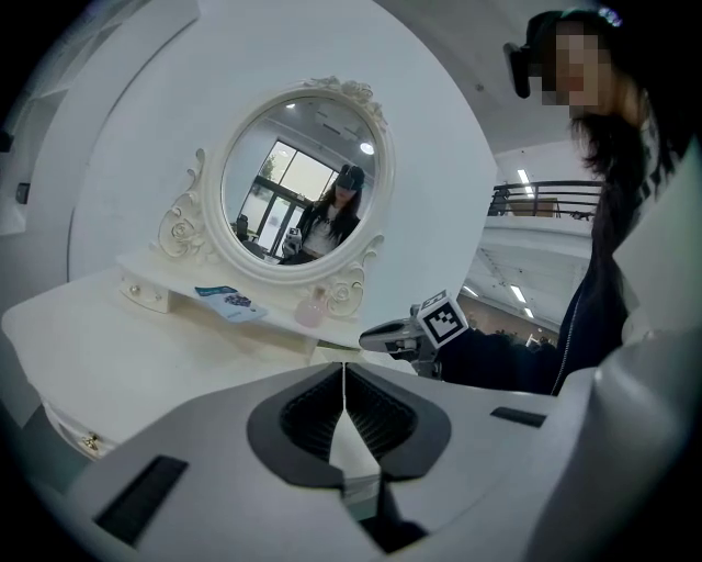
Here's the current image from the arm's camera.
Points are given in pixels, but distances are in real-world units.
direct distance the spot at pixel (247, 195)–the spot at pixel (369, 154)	40.3 centimeters.
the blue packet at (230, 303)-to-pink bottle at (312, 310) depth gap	9.7 centimeters.
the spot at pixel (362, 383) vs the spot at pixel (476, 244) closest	The spot at pixel (362, 383).
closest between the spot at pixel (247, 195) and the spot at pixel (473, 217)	The spot at pixel (247, 195).
